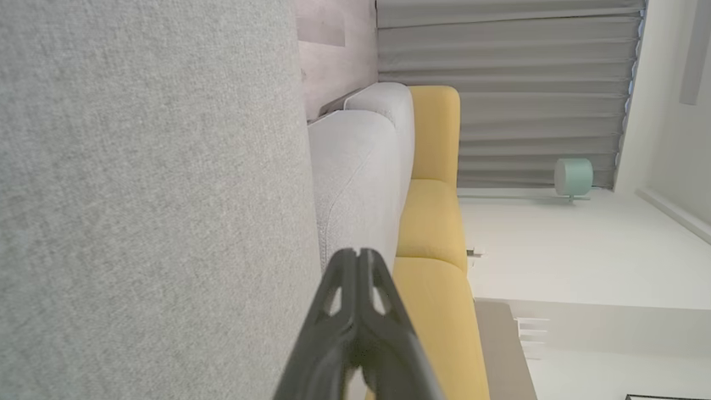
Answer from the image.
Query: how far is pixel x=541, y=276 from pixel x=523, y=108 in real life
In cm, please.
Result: Around 181 centimetres, point to point.
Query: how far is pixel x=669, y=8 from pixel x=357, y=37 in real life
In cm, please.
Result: Around 240 centimetres, point to point.
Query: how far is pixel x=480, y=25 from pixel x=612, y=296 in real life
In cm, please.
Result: Around 232 centimetres, point to point.
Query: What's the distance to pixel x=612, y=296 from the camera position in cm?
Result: It's roughly 198 centimetres from the lens.
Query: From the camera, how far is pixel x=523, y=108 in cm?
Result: Roughly 351 centimetres.
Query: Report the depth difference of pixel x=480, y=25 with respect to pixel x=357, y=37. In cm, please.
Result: Pixel x=480, y=25 sits 77 centimetres further back.
